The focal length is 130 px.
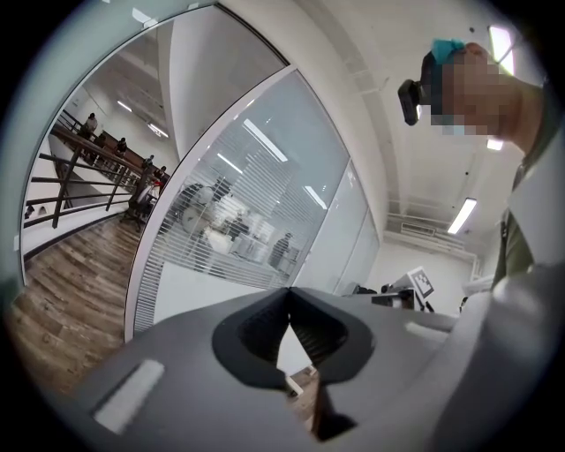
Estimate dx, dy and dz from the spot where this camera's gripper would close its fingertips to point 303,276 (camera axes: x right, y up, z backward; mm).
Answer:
(175, -441, -1091)

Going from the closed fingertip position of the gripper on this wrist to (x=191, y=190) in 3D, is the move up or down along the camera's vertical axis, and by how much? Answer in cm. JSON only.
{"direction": "up", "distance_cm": 22.1}

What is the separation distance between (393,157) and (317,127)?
6.769ft

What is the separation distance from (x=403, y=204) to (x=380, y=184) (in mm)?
1168

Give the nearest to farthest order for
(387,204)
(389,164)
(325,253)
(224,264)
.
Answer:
1. (224,264)
2. (325,253)
3. (389,164)
4. (387,204)

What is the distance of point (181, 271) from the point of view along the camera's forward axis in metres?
0.555

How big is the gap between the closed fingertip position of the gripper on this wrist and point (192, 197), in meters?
0.678

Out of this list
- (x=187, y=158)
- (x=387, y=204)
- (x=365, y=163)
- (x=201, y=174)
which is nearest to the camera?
(x=187, y=158)

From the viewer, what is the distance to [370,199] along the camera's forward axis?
194.3 cm

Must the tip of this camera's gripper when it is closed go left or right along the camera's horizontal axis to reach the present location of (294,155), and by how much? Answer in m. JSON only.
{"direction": "right", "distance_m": 0.068}

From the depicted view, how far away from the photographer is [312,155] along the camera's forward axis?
989 millimetres

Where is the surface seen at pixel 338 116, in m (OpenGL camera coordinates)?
(0.549, 1.091, -1.063)

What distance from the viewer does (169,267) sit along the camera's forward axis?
49.8cm

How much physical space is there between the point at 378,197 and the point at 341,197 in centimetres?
150.0

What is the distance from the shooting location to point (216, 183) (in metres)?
0.633

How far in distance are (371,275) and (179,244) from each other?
4.082 metres

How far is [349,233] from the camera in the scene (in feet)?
5.510

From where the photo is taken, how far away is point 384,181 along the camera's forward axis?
239.7 cm

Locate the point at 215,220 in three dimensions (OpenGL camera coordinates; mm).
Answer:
(-368, 23, -675)

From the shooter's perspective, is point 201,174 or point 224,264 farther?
point 224,264

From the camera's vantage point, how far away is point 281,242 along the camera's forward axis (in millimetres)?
986

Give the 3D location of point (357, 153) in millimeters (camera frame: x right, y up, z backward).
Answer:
(924, 891, -1419)

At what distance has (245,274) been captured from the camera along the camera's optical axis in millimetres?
838

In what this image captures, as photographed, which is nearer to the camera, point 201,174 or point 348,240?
point 201,174

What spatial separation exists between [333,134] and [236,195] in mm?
1094

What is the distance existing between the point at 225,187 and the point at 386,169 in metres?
3.043

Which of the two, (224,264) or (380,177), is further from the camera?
(380,177)
